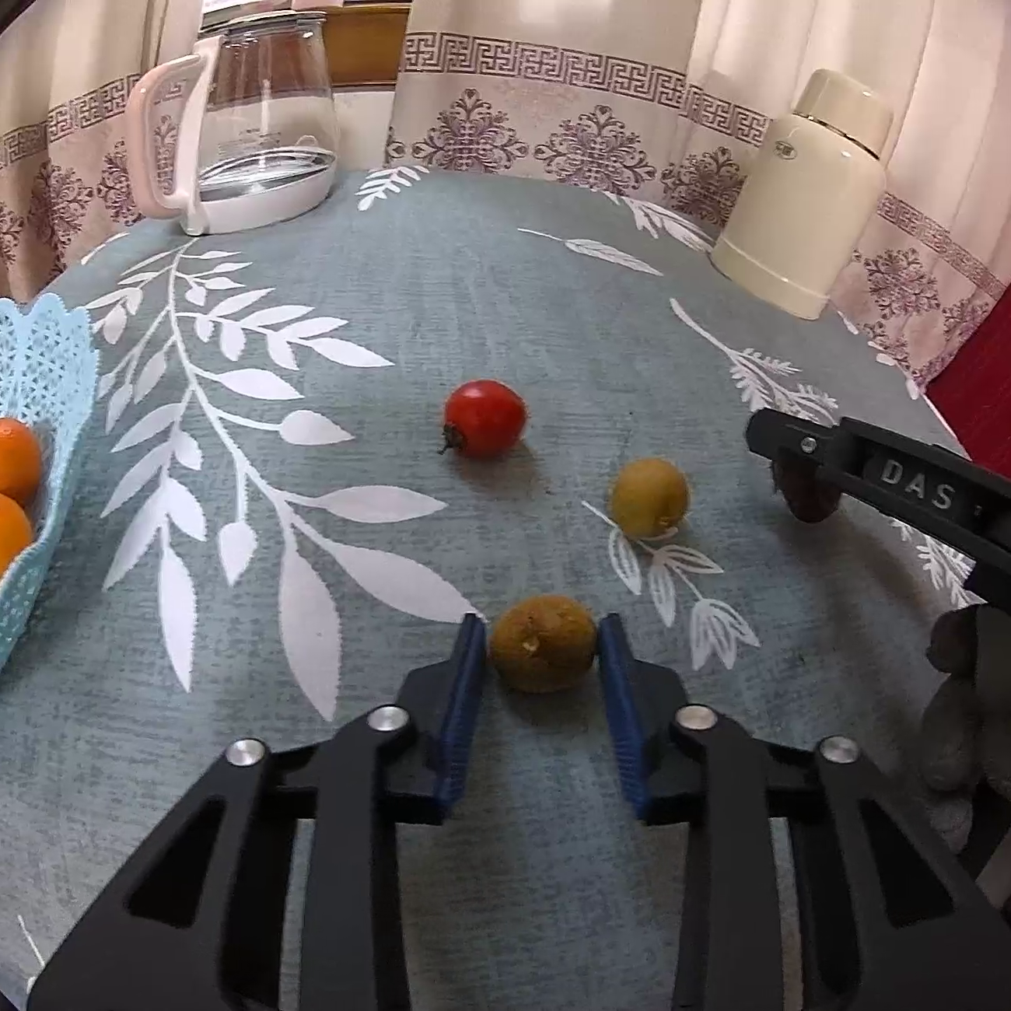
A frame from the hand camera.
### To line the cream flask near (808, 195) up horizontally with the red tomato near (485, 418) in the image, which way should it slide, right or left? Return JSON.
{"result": "left"}

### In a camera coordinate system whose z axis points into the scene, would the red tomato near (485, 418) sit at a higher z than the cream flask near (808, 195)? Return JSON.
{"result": "no"}

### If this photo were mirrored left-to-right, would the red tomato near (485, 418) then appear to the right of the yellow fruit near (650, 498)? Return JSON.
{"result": "yes"}

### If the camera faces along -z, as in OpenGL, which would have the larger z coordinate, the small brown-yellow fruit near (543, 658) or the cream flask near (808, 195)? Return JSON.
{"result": "the small brown-yellow fruit"}

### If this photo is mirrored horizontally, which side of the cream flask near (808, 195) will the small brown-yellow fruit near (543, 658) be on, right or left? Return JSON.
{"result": "right"}

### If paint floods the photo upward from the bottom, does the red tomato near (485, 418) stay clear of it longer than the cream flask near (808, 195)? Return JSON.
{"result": "no"}

